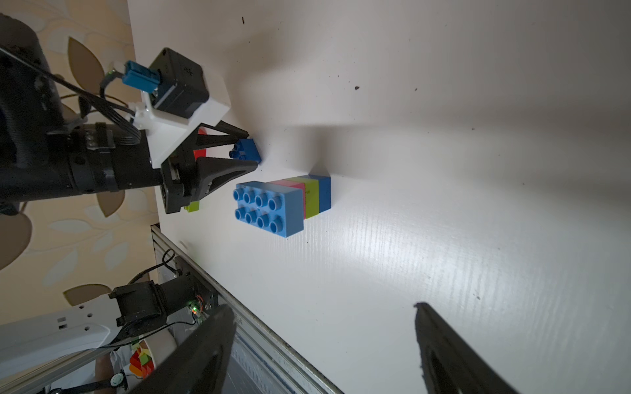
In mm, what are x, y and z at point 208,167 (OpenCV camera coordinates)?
(-111, -26, 225)

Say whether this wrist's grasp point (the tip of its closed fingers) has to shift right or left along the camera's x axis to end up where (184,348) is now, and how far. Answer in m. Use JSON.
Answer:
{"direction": "left", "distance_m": 0.043}

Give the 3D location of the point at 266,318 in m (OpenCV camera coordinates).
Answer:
(-0.077, 0.174, 0.331)

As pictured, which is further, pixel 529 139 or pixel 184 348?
pixel 529 139

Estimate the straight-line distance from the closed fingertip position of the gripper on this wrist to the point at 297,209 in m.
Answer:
0.09

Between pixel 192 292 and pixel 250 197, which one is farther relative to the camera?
pixel 192 292

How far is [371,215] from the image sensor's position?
0.647ft

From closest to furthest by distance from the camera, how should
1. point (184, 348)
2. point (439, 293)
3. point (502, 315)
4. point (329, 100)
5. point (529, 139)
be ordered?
point (184, 348)
point (529, 139)
point (502, 315)
point (439, 293)
point (329, 100)

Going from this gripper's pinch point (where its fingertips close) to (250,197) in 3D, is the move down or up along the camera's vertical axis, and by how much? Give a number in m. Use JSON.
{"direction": "up", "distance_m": 0.048}

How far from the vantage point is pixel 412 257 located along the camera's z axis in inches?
7.14

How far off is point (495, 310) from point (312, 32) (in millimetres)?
254

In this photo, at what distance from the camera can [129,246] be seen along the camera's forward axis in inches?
26.87

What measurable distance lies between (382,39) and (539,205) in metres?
0.15

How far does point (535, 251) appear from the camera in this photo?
0.14 m

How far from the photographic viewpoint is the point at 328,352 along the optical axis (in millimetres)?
261

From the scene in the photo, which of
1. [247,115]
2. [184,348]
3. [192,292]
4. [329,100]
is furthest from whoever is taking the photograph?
[192,292]

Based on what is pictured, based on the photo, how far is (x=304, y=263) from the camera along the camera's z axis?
26.0cm

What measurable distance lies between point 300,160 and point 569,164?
7.65 inches

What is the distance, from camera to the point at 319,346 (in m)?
0.27

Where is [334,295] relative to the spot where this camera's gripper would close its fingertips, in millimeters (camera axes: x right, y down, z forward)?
(17, 52, 146)

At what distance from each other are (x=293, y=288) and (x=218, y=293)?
0.22 meters

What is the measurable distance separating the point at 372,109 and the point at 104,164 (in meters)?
0.24

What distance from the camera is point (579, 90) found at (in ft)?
0.37

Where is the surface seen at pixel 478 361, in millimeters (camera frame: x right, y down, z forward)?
(48, 47, 66)

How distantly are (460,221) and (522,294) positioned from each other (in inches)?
2.14

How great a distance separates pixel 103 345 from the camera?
36.3 cm

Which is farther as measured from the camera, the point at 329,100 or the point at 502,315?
the point at 329,100
